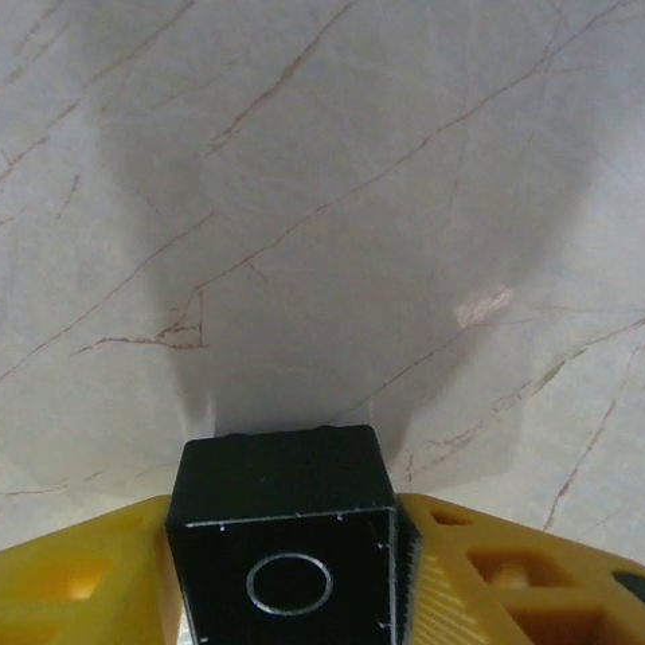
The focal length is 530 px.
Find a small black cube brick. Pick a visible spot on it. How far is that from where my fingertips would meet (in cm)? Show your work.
Where the fingertips would meet: at (287, 523), depth ≈ 9.3 cm
Small black cube brick: at (280, 524), depth ≈ 7.3 cm
Ahead = object depth - fingertip depth = 7.3 - 9.3 = -2.0 cm
Right of the fingertips ≈ -0.1 cm
Down from the fingertips ≈ -0.7 cm
Total distance = √(ahead² + right² + down²) = √((-2.0)² + (-0.1)² + (-0.7)²) = 2.1 cm
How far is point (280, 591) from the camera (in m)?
0.077
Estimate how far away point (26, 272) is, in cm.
8.2
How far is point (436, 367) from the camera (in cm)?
9.0
